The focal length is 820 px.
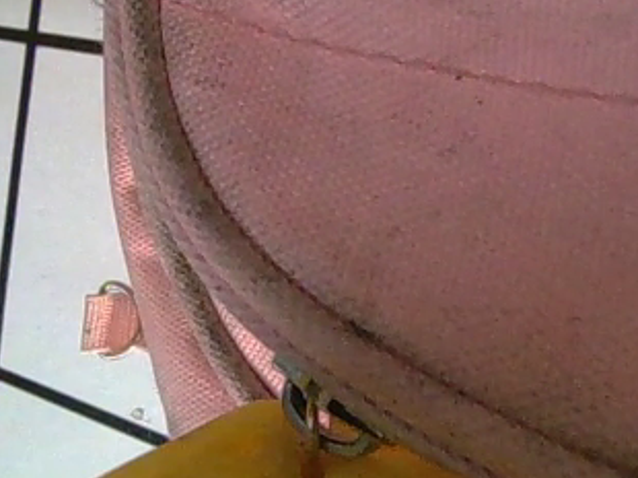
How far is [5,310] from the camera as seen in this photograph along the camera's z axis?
24.0cm

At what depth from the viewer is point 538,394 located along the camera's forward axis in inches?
2.74

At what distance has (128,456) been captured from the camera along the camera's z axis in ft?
0.738

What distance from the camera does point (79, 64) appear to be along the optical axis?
219 mm

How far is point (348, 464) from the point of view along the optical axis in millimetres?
78

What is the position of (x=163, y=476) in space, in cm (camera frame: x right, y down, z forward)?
(-1.4, 2.1, 7.6)

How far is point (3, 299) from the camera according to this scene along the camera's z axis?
9.44 inches

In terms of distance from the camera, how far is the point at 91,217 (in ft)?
0.729

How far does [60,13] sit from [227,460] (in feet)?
0.576

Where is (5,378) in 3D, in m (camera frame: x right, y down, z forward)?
(-0.093, 0.041, 0.243)

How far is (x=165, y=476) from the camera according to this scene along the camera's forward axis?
7.6 centimetres

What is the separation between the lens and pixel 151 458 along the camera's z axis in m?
0.080

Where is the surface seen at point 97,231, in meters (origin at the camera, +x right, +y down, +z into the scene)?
(-0.061, -0.002, 0.222)
